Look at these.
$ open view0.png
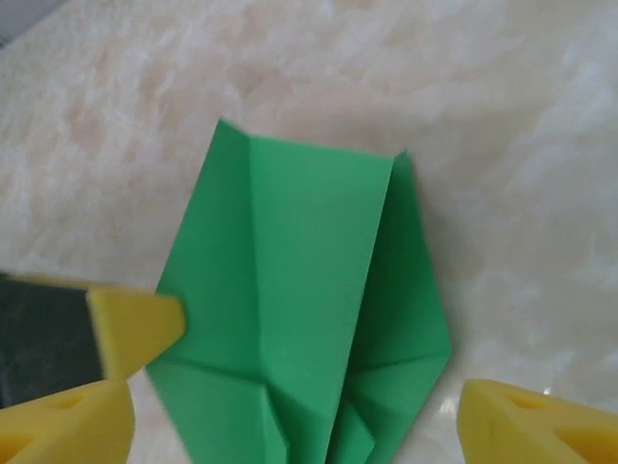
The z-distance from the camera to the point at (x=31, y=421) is 7.1 cm.
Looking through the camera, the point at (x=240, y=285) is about 18.0 cm away.
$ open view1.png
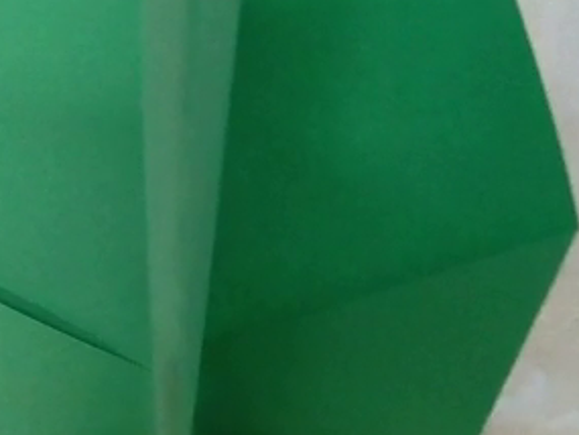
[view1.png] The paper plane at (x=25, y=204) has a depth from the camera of 9.7 cm.
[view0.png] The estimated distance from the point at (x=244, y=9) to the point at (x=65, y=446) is 34.2 cm.
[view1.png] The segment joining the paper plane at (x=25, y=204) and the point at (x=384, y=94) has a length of 4.8 cm.
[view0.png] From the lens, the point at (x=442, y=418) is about 18.1 cm away.
